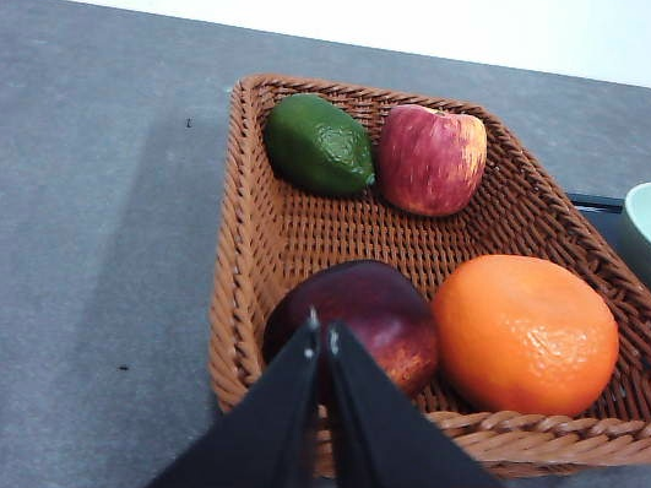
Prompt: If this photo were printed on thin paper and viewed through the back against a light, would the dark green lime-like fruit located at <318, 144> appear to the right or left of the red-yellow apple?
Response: right

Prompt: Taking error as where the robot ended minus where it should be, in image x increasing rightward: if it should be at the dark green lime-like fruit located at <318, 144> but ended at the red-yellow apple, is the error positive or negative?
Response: positive

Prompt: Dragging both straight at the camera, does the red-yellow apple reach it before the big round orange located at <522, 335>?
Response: no

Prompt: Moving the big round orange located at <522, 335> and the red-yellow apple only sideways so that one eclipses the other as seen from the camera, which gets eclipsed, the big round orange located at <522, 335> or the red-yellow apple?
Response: the red-yellow apple

